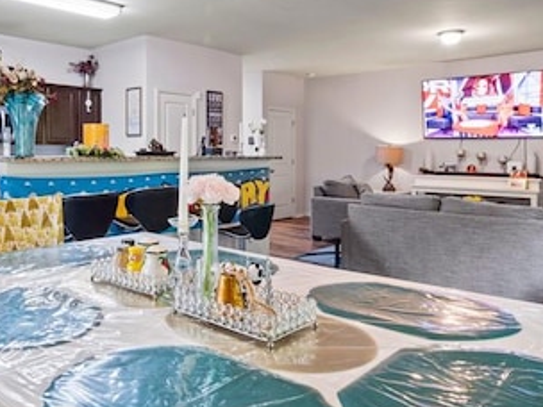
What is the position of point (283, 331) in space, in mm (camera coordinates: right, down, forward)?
(17, 286, 1224)

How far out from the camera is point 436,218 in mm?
4063

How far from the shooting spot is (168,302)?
4.75 feet

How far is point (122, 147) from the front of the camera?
6.01m

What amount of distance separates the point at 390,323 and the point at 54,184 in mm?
2694

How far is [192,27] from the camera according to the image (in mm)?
5245

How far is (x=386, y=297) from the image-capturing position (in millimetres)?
1575

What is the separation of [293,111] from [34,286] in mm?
7765

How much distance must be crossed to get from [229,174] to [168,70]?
1860mm

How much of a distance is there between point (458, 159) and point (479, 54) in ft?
4.97

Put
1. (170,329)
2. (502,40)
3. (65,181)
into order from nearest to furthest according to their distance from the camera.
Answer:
(170,329) → (65,181) → (502,40)

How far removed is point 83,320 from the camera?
128 cm

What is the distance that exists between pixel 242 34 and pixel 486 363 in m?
5.07

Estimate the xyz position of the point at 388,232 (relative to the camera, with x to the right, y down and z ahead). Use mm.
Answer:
(905, 208, 4302)

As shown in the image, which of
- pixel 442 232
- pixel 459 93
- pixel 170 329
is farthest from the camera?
pixel 459 93

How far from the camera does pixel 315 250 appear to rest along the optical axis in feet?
20.2

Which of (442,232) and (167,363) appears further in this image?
(442,232)

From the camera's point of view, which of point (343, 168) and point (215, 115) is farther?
point (343, 168)

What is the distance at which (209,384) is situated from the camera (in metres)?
0.98

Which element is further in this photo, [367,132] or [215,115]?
[367,132]

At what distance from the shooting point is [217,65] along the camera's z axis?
6.55m

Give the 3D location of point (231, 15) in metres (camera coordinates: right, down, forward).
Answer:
(-0.40, -1.85, 4.78)

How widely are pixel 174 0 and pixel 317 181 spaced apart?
5.43m
